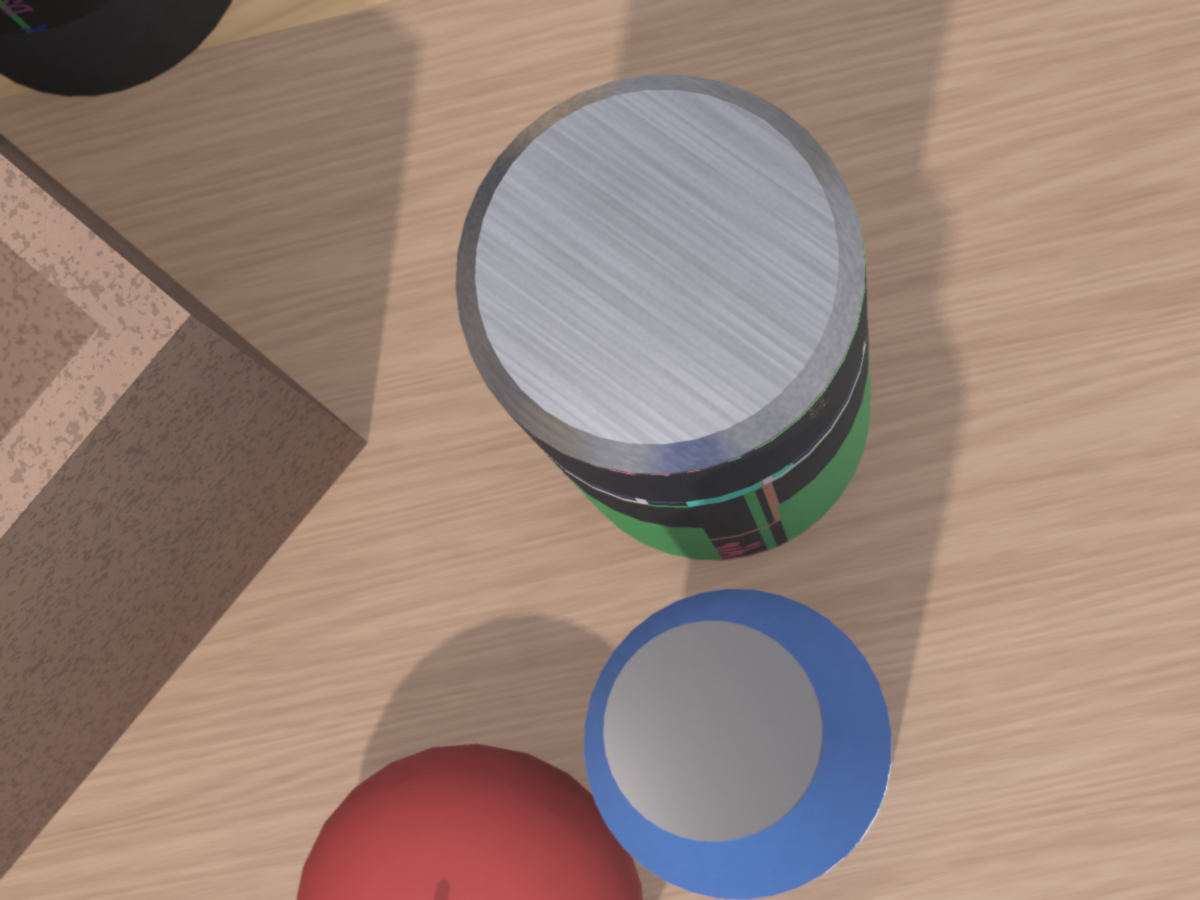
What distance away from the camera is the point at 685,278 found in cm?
33.0

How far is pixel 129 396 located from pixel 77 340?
5.22 inches

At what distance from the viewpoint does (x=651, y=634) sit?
0.326 meters

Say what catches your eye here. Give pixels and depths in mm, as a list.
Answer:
- can [675,311]: 329 mm

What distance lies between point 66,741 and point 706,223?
18.7 centimetres

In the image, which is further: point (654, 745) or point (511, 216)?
point (511, 216)

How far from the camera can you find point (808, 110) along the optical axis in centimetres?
45.9

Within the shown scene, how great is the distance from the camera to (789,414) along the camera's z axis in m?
0.327

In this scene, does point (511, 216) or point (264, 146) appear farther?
point (264, 146)

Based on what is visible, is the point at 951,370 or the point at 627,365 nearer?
the point at 627,365

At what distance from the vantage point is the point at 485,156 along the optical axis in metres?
0.467

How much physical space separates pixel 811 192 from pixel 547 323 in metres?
0.047

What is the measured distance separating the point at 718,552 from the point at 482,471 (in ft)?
0.195

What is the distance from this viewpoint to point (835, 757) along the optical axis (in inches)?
12.13

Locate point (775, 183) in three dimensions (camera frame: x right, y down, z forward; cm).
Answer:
(2.8, -4.2, 33.1)

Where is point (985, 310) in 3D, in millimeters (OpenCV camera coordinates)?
(82, -30, 446)

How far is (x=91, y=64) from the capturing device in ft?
1.524

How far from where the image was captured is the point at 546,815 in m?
0.389
